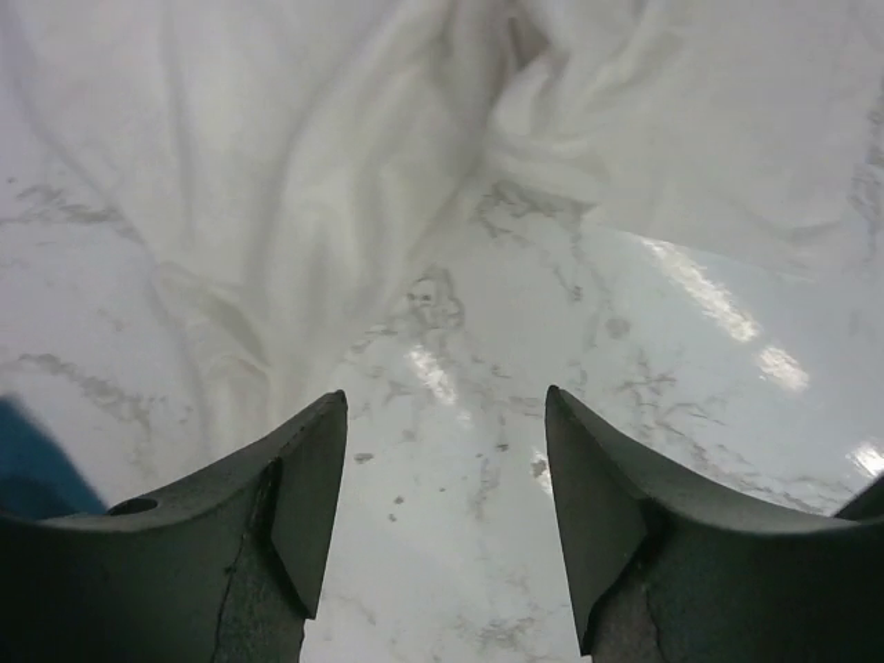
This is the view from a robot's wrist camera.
| the shirt at (346, 180) offset from gripper (L/R) | 5.6 centimetres to the left |
| jaw tips to the shirt at (346, 180) forward along the gripper's pointing direction | 17.7 centimetres |
